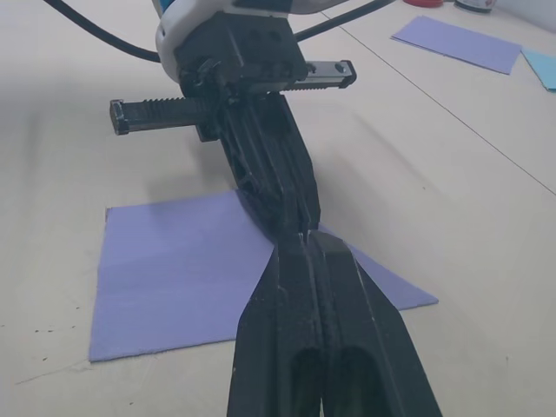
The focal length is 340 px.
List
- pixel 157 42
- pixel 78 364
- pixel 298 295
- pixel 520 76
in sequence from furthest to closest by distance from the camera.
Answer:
1. pixel 520 76
2. pixel 157 42
3. pixel 78 364
4. pixel 298 295

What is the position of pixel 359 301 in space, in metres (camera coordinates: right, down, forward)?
(0.016, 0.019, 0.066)

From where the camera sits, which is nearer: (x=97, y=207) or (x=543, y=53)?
(x=97, y=207)

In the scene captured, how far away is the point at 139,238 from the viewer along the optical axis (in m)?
0.168

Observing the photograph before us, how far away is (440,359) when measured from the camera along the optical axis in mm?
146

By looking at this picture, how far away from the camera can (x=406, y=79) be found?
35.1 cm

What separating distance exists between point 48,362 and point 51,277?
4.0cm

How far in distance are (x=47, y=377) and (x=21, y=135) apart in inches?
6.32

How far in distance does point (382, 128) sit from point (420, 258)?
0.129 m

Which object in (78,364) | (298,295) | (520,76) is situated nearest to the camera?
(298,295)

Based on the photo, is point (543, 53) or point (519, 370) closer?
point (519, 370)

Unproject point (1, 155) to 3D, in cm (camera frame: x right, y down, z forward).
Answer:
(-16.4, -3.0, 19.8)

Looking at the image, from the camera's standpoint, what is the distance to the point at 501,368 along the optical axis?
0.483 feet

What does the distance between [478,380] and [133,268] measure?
0.159 meters

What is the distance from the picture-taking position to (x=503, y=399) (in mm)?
138

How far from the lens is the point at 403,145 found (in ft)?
0.854

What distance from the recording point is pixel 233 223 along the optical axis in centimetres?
17.6

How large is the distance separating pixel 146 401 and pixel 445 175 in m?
0.226

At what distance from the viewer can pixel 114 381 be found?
124 millimetres

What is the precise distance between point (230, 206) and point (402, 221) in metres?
0.102

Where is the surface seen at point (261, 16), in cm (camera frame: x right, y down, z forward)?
(-0.7, -8.6, 15.3)

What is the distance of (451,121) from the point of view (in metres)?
0.301
